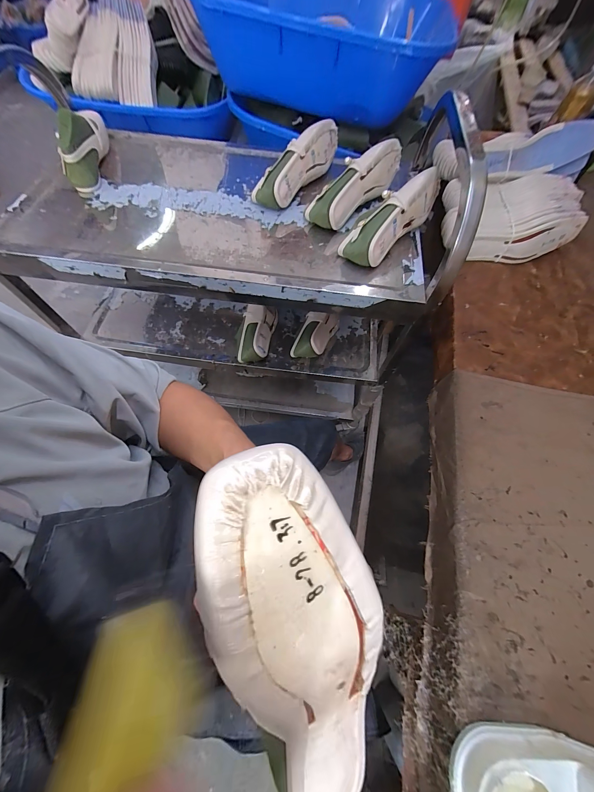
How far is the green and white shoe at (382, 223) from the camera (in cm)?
50.5
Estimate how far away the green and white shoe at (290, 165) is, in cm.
58.9
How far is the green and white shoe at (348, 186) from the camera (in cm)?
55.8
